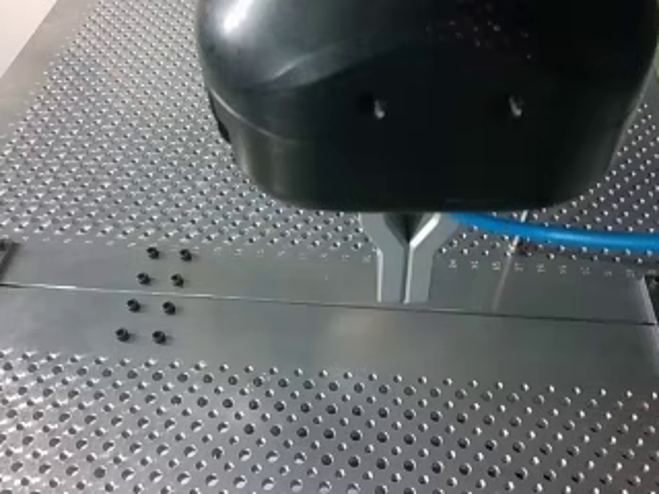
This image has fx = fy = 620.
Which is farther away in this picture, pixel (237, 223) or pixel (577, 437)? pixel (237, 223)
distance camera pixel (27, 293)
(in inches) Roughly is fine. 22
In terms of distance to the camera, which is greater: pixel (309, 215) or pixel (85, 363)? pixel (309, 215)
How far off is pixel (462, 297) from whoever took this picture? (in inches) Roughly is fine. 22
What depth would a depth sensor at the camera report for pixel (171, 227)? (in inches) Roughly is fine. 24
